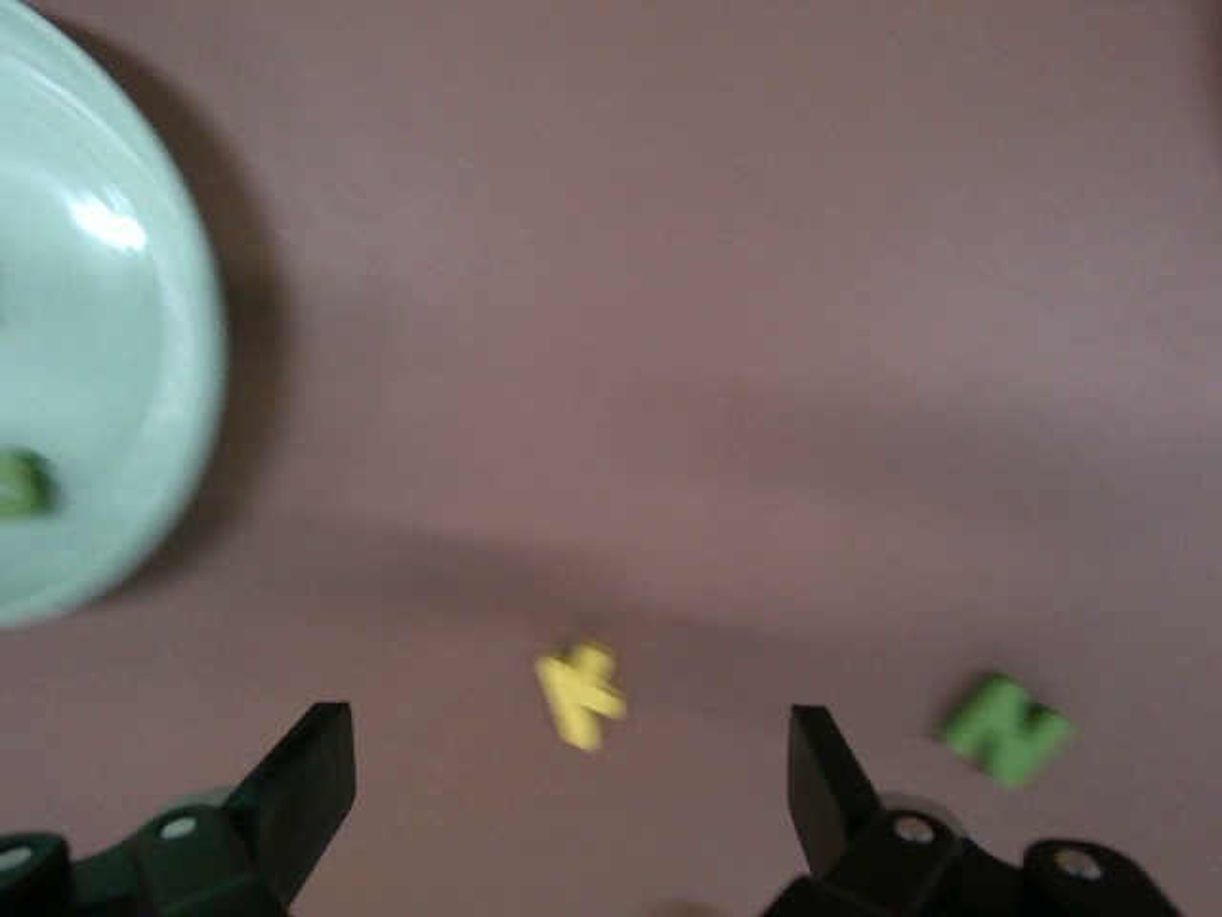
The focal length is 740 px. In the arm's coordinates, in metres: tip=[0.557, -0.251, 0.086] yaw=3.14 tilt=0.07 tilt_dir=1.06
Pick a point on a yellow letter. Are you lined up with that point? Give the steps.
Yellow letter: at (581, 690)
Where the gripper would land: (597, 606)
Gap right in the picture ≈ -0.005 m
Gap up in the picture ≈ -0.027 m
Picture right, in the arm's axes = (cos(yaw), sin(yaw)) = (cos(3.14), sin(3.14)) = (-1.000, 0.002)
Picture up, in the arm's axes = (-sin(yaw), cos(yaw)) = (-0.002, -1.000)
Move = gap right × picture right + gap up × picture up = -0.005 × (-1.000, 0.002) + (-0.027) × (-0.002, -1.000) = (0.005, 0.027) m
New position = tip + move = (0.557, -0.251) + (0.005, 0.027) = (0.562, -0.224) m
Length of the move = √(0.005² + 0.027²) = 0.027 m
Lined up (within 0.02 m)? 0.027 ≥ 0.02, so no
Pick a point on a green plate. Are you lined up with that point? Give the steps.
Green plate: at (94, 287)
Where the gripper would land: (597, 606)
Gap right in the picture ≈ -0.158 m
Gap up in the picture ≈ 0.112 m
Picture right, in the arm's axes = (cos(yaw), sin(yaw)) = (cos(3.14), sin(3.14)) = (-1.000, 0.002)
Picture up, in the arm's axes = (-sin(yaw), cos(yaw)) = (-0.002, -1.000)
Move = gap right × picture right + gap up × picture up = -0.158 × (-1.000, 0.002) + 0.112 × (-0.002, -1.000) = (0.158, -0.112) m
New position = tip + move = (0.557, -0.251) + (0.158, -0.112) = (0.715, -0.363) m
Length of the move = √(0.158² + (-0.112)²) = 0.194 m
Lined up (within 0.02 m)? 0.194 ≥ 0.02, so no
